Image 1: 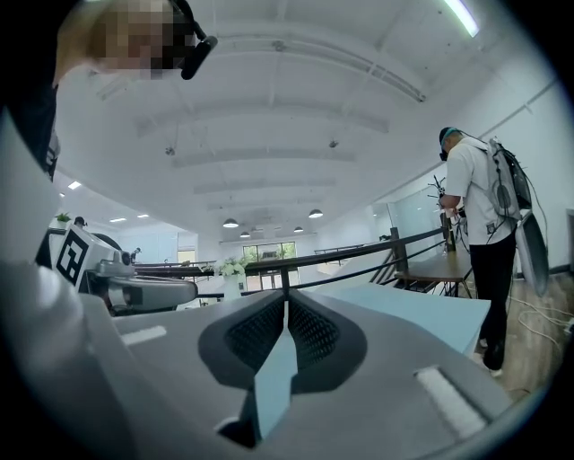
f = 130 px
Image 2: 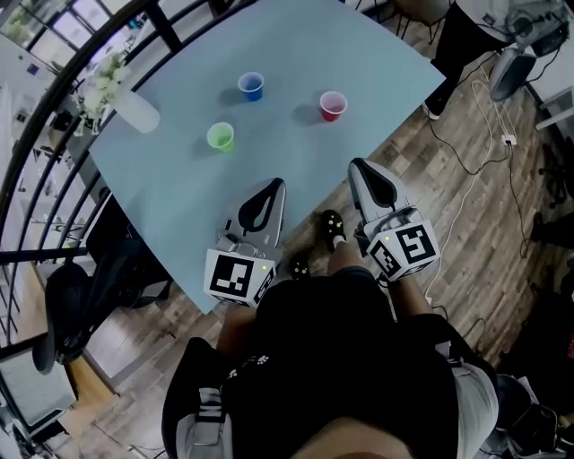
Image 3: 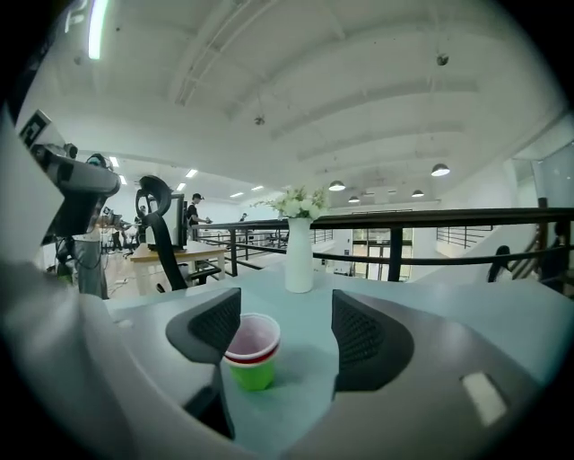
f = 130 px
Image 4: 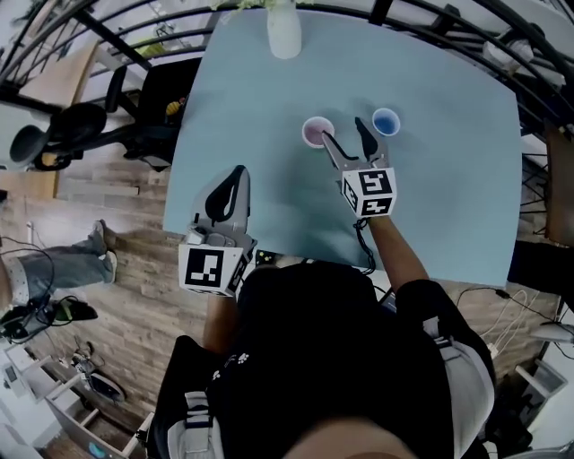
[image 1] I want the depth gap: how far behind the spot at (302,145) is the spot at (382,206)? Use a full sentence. The additional distance from the camera to the spot at (382,206), beyond the spot at (302,145), is 1.49 m.
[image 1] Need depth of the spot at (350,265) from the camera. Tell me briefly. The camera depth at the spot at (350,265) is 2.68 m.
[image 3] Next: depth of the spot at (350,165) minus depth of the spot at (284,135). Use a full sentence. Seen from the camera, the spot at (350,165) lies further off than the spot at (284,135) by about 1.07 m.
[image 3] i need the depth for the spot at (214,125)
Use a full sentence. The camera's distance to the spot at (214,125) comes out to 2.41 m.
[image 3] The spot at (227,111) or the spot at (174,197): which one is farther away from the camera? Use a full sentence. Checking the spot at (227,111) against the spot at (174,197), the farther from the camera turns out to be the spot at (227,111).
